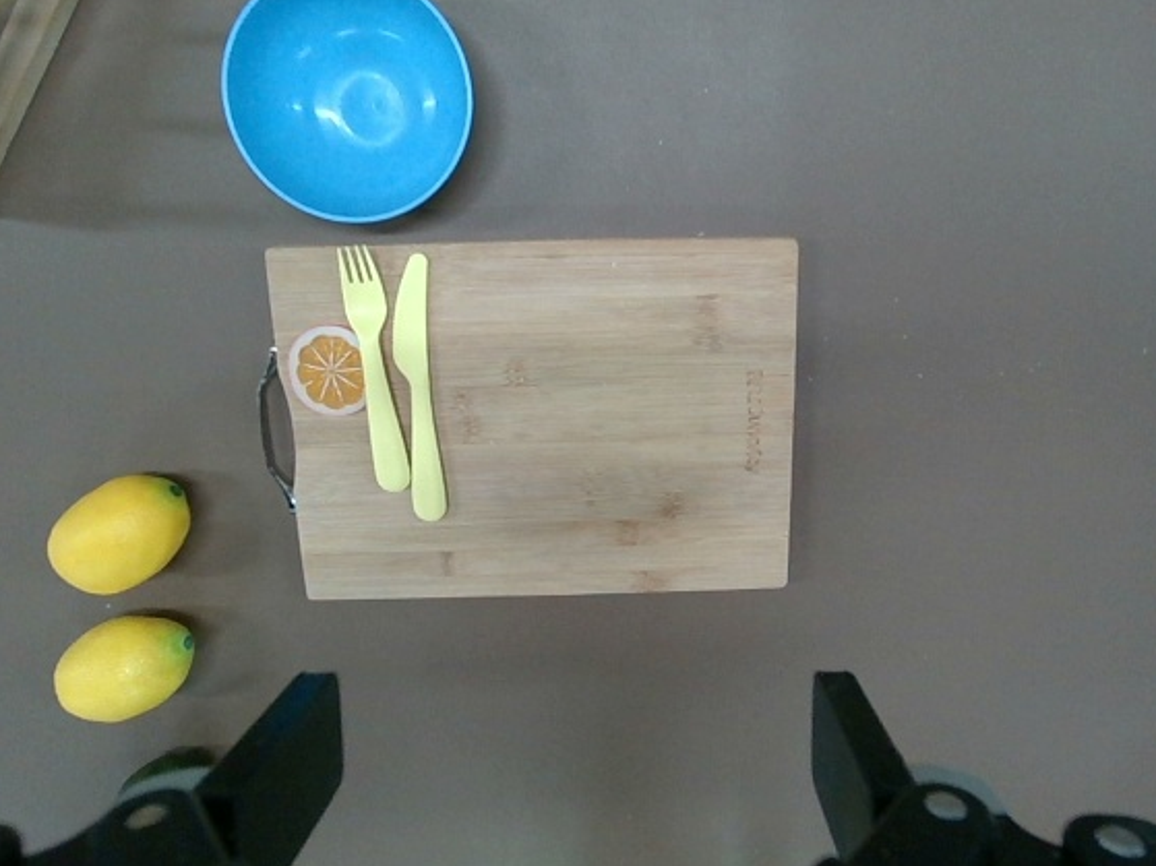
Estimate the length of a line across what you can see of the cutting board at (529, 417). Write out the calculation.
Actual size ≈ 32.1 cm
Edge pixels: (292, 423), (793, 412)
Apparent size = √((793 - 292)² + (423 - 412)²) = 501 px
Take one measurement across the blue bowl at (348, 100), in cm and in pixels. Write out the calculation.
Actual size ≈ 13.3 cm
Edge pixels: (238, 146), (456, 37)
Apparent size = √((456 - 238)² + (146 - 37)²) = 244 px
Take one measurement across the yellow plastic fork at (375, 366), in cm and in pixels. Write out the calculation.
Actual size ≈ 15.7 cm
Edge pixels: (356, 246), (396, 490)
Apparent size = √((396 - 356)² + (490 - 246)²) = 247 px
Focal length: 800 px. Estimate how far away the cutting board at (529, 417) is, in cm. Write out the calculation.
Depth = focal length × actual size / apparent size = 800 × 32.1 / 501 = 51.3 cm
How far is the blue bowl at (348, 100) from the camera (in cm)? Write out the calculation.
Depth = focal length × actual size / apparent size = 800 × 13.3 / 244 = 43.6 cm
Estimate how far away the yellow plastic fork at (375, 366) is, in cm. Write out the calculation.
Depth = focal length × actual size / apparent size = 800 × 15.7 / 247 = 50.9 cm
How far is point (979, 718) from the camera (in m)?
0.591
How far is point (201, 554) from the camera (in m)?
0.542
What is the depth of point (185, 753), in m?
0.574
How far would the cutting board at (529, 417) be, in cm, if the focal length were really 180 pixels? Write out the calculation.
Depth = focal length × actual size / apparent size = 180 × 32.1 / 501 = 11.5 cm
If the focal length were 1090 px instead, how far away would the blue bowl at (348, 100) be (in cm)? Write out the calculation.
Depth = focal length × actual size / apparent size = 1090 × 13.3 / 244 = 59.4 cm
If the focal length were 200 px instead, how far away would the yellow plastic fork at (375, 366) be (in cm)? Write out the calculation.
Depth = focal length × actual size / apparent size = 200 × 15.7 / 247 = 12.7 cm
